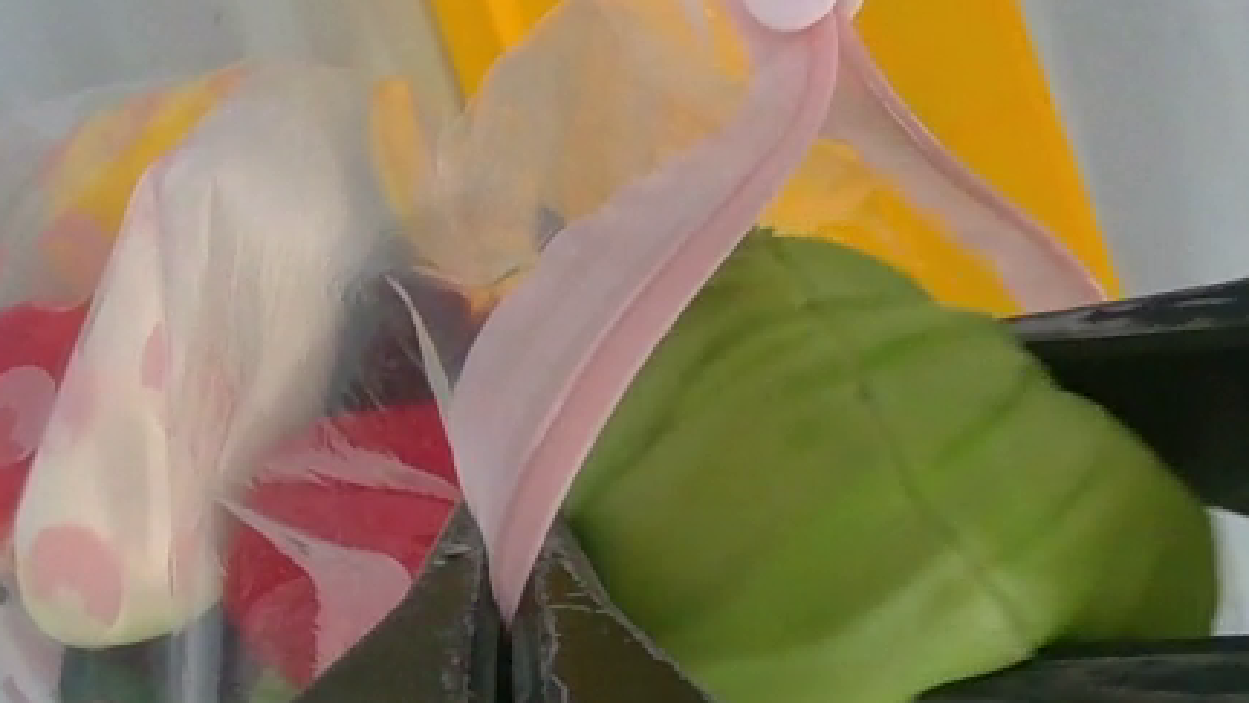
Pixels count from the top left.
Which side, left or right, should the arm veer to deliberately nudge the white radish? Left
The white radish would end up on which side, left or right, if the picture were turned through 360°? Left
